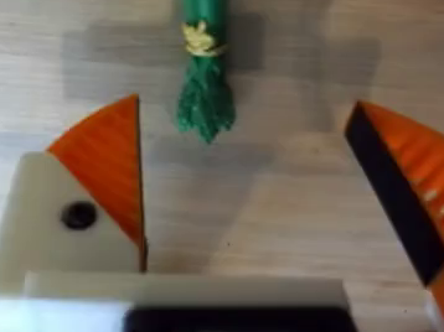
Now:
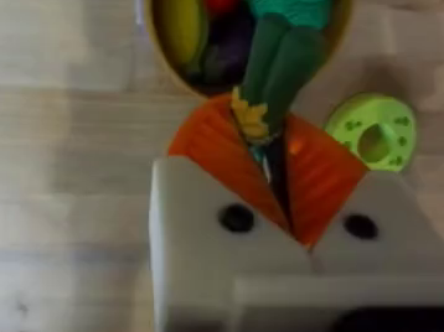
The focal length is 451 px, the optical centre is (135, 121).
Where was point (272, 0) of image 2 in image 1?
out of view
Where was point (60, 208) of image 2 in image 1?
[102, 84]
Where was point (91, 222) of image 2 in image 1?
[146, 107]
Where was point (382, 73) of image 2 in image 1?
out of view
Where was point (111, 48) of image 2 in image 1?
out of view
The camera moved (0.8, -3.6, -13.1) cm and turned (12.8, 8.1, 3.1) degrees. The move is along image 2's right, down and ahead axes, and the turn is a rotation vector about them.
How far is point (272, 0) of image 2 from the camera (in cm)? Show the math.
Same point in image 1: out of view, so can't triangulate
Depth by eye ≈ 29.7 cm
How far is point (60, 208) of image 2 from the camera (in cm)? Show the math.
Same point in image 1: (102, 84)
Lens distortion: small
Corrected for the turn = (102, 84) rotated by (-12.8, -8.1, -3.1) degrees = (37, 189)
Parallax in x = 37 - 60 = -23 px
Pixels from centre = 37 - 135 = -98 px
Depth = (focal length · move right - pixels from centre · move ahead) / parallax = (451 · 0.8 - (-98) · (-13.1)) / (-23) = (360.8 - 1283.8) / (-23) = -923 / (-23) = 40.1 cm
